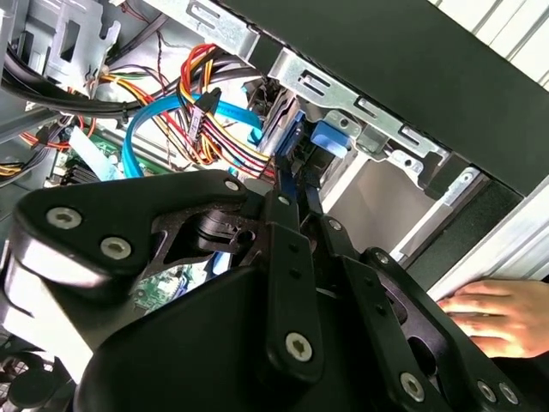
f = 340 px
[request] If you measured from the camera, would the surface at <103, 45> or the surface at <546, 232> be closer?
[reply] The surface at <103, 45>
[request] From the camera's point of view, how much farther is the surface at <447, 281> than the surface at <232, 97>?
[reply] About 10.0 centimetres
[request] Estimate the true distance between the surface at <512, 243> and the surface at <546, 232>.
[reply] About 3.5 centimetres
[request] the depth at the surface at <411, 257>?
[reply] About 16.7 centimetres
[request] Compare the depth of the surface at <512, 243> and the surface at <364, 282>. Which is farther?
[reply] The surface at <512, 243>
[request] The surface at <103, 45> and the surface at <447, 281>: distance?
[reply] About 41.3 centimetres
